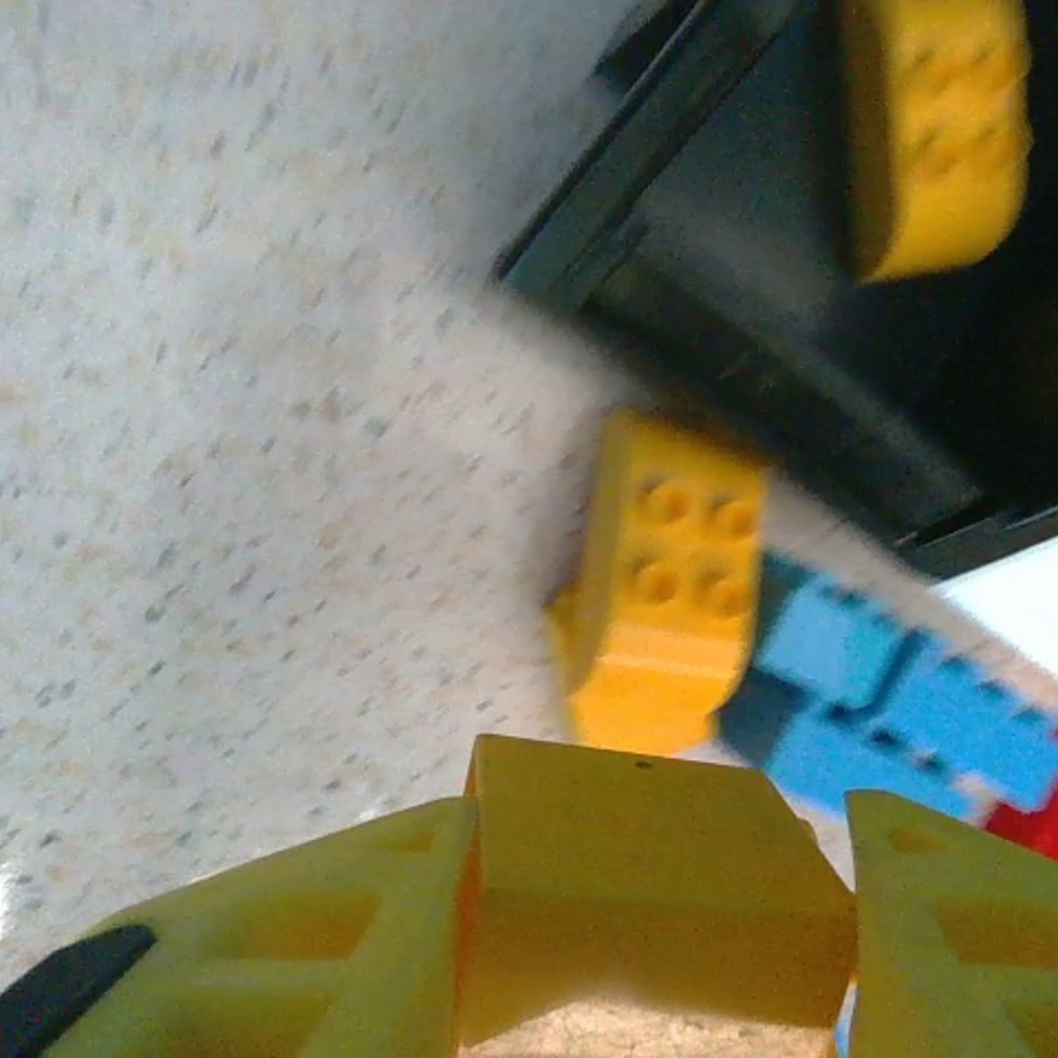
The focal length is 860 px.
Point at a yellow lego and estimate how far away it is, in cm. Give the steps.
Location: (937, 67)
Opposite edges: (849, 141), (1028, 133)
Span in the image = √((1028 - 849)² + (141 - 133)²) = 179 px
Actual span ≈ 3.9 cm
Depth = focal length × actual span / span in the image = 860 × 3.9 / 179 = 18.7 cm
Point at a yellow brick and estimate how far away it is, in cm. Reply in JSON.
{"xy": [653, 882], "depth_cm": 7.8}
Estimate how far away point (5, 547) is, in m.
0.155
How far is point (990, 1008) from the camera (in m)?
0.055
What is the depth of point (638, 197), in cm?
13.6
